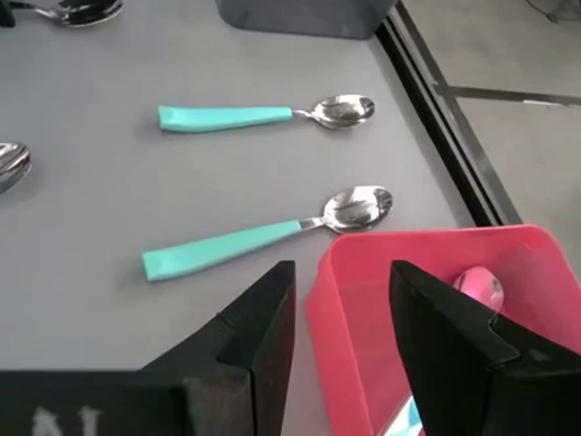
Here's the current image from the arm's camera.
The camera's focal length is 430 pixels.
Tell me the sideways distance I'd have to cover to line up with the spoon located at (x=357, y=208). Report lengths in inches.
right by 0.9 inches
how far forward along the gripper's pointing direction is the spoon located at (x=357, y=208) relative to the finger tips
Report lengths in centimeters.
21.6 centimeters
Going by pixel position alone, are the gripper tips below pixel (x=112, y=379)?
no
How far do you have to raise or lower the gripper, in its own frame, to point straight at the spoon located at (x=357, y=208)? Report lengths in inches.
down by 2.3 inches
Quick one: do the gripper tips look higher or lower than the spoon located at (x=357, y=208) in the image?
lower
